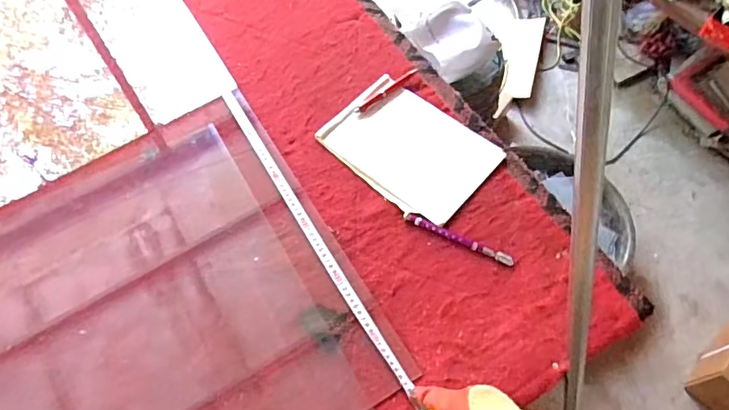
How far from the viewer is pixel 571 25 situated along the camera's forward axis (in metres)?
2.297

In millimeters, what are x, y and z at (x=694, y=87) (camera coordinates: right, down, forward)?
(1311, -466, 2017)

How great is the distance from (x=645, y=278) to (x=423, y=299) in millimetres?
1284

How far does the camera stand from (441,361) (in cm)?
65.9

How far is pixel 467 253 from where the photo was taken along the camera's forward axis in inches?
29.13

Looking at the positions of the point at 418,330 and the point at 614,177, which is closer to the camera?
the point at 418,330

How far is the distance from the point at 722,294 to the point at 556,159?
2.253ft

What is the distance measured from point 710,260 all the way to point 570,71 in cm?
92.5

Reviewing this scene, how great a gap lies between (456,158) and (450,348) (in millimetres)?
306

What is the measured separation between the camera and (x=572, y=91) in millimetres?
2094

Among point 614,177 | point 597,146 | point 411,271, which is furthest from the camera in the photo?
point 614,177

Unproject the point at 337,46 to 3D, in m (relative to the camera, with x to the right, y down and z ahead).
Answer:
(-0.051, -0.302, 0.968)

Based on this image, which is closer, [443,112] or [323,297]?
[323,297]

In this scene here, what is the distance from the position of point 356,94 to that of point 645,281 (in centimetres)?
128.2

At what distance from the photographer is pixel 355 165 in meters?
0.824

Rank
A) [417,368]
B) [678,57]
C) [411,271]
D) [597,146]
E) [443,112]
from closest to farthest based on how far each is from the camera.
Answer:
1. [597,146]
2. [417,368]
3. [411,271]
4. [443,112]
5. [678,57]

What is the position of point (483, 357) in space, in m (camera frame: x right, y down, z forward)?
(0.155, 0.199, 0.662)

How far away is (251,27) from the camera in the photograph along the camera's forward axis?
0.998 meters

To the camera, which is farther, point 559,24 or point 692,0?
point 559,24

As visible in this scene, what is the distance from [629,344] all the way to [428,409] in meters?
1.171

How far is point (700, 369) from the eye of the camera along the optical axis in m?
1.530

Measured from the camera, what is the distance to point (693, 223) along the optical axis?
1.797 meters

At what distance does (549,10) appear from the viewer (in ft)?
7.670
